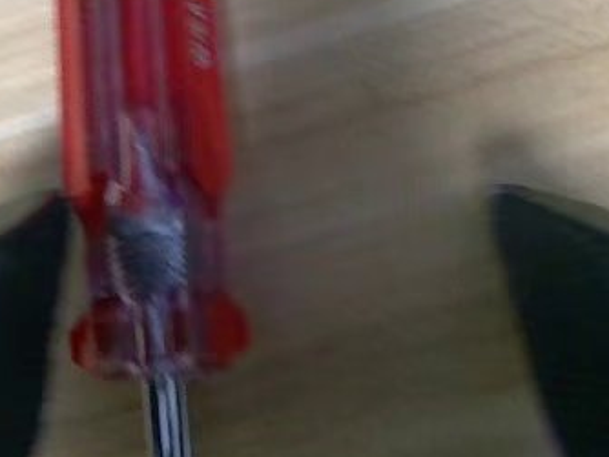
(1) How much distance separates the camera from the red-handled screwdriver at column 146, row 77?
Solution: The red-handled screwdriver at column 146, row 77 sits about 9.7 centimetres away.
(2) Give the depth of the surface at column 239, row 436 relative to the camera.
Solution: Depth: 10.3 centimetres.
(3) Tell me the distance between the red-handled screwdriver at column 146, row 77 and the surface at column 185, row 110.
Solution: 0.7 centimetres
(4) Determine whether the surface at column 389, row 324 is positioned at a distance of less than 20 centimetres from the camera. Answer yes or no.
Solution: Yes
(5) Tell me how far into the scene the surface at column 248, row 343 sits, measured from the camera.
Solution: Roughly 10.7 centimetres.
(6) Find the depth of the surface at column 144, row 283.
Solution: Estimated at 9.4 centimetres.
